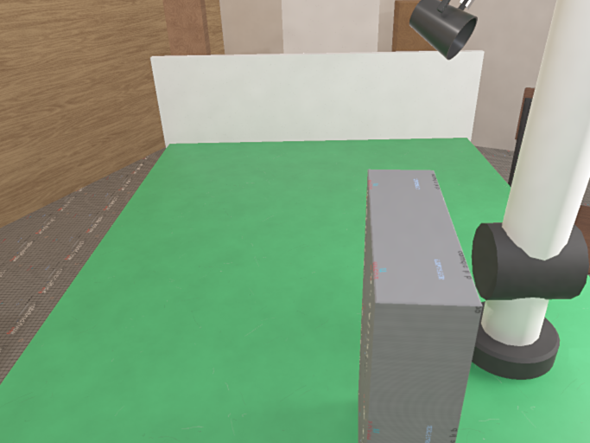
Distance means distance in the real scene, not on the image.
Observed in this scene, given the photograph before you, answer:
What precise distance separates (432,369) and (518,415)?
33.2cm

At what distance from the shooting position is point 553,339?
0.59 m

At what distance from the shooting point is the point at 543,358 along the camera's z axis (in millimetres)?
564

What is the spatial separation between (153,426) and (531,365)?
0.44 m

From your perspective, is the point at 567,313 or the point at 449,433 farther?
the point at 567,313

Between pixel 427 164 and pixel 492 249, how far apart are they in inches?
26.65

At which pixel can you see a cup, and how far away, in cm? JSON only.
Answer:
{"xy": [442, 26], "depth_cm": 87.6}

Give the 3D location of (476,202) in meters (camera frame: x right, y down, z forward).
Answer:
(0.376, -0.039, 0.995)

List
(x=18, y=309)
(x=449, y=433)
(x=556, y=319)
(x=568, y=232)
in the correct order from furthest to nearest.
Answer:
(x=18, y=309) → (x=556, y=319) → (x=568, y=232) → (x=449, y=433)

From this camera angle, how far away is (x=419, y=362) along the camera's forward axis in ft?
0.92

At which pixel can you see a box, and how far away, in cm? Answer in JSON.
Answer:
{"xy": [412, 334], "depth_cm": 27.0}

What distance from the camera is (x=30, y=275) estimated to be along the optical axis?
225.6 centimetres

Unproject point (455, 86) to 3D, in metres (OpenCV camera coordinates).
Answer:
(0.426, -0.358, 1.280)

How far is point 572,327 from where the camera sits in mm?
656

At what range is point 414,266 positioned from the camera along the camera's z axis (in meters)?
0.29

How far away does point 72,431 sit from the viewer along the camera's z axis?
544 mm

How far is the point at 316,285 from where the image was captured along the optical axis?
76.3cm

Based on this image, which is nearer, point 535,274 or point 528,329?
point 535,274

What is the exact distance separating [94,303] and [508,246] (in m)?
0.59
